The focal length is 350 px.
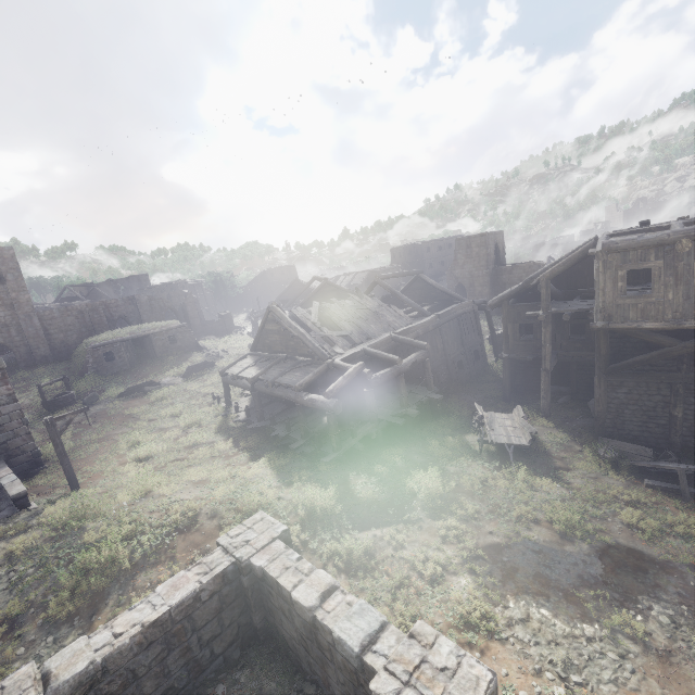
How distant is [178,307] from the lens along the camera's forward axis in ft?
176

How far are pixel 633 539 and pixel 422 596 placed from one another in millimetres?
6671

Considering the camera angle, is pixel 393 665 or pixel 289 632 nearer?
pixel 393 665

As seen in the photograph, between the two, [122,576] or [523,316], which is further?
[523,316]

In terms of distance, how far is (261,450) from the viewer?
17.5 meters

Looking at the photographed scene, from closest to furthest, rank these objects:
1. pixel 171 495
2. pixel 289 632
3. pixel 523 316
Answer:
pixel 289 632 < pixel 171 495 < pixel 523 316

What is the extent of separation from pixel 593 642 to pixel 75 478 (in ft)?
60.2

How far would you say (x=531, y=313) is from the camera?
16.8 metres

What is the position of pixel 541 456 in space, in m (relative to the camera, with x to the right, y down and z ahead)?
(8.15, 4.59, 14.62)

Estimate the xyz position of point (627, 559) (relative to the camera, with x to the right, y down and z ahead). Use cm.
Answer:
(770, 585, 957)

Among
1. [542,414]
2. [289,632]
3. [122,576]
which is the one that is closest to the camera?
[289,632]

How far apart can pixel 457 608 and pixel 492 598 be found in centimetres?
95

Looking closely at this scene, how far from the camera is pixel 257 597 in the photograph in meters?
7.90

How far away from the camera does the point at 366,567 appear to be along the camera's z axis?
9.96 meters

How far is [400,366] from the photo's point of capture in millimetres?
17672

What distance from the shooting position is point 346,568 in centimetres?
998

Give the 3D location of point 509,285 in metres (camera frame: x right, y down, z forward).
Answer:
(20.57, -7.91, 44.03)

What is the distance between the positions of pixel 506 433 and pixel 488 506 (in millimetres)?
4183

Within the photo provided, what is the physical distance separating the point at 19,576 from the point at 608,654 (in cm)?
1491

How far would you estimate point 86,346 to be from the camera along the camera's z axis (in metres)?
29.8

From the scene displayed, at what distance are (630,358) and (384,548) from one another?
12.6m

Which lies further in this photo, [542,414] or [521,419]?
[542,414]

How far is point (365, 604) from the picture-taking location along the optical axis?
6184 mm
